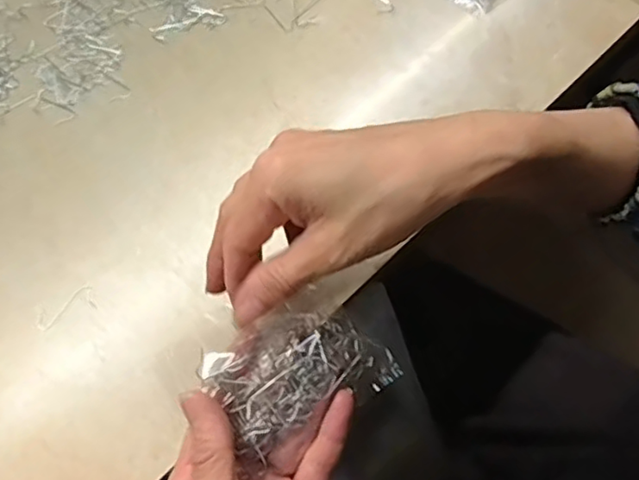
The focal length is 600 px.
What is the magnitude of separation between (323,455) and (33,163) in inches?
10.77

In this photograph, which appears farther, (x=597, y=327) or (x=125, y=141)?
(x=597, y=327)

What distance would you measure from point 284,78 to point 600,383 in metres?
0.353

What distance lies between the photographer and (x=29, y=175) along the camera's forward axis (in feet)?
1.328

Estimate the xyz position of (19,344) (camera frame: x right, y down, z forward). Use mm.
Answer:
(-179, 62, 365)

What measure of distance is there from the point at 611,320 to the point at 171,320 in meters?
0.948

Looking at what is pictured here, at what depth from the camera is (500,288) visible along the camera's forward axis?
3.781 feet

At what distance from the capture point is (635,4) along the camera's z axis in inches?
16.67

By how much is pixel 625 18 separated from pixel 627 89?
0.187 m

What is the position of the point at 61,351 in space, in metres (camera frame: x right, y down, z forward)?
(-0.152, 0.065, 0.361)

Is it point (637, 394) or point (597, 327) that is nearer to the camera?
point (637, 394)

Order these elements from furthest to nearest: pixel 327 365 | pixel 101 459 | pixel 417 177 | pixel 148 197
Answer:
pixel 148 197
pixel 101 459
pixel 327 365
pixel 417 177

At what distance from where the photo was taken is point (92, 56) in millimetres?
433

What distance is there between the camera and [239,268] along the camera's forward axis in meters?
0.280

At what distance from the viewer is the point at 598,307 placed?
3.579 ft

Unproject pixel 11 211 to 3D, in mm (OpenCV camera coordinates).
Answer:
(-203, -20, 397)

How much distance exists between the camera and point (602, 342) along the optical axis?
110.3 centimetres

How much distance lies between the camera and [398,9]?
0.437m

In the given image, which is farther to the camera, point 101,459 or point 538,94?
point 538,94

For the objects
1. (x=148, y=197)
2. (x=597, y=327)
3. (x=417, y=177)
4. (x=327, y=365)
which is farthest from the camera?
(x=597, y=327)

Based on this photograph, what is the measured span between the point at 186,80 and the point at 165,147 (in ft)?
0.176

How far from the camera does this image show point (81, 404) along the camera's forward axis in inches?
13.79

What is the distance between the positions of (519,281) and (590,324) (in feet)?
0.463
